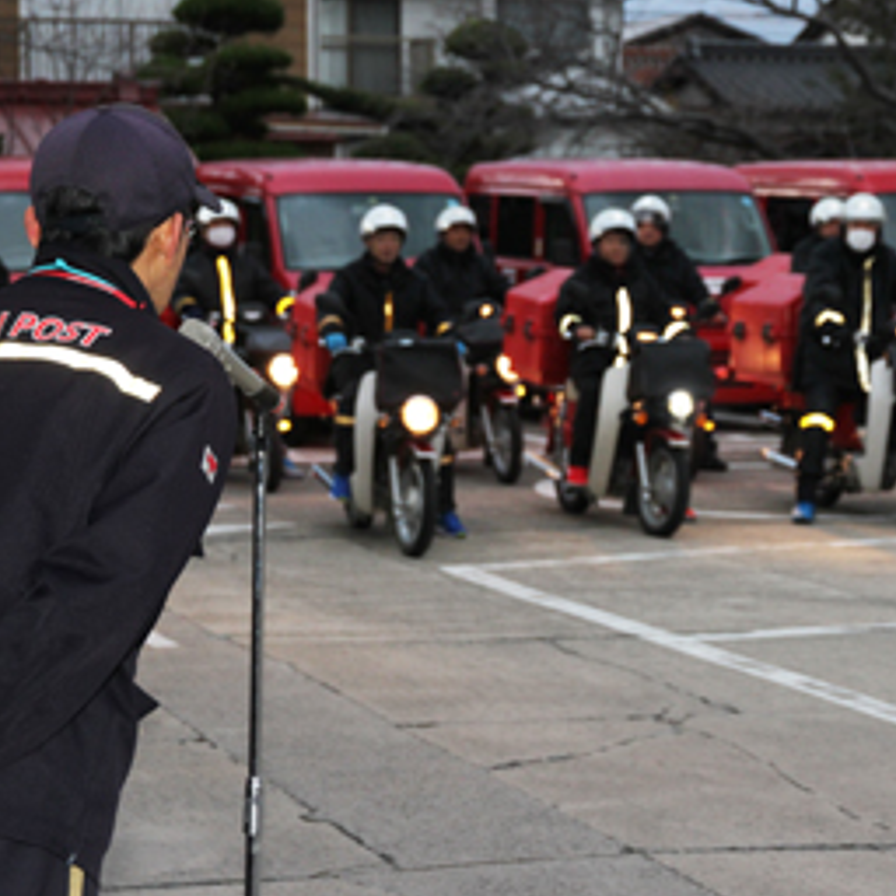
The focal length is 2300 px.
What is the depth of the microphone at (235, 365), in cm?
381.8
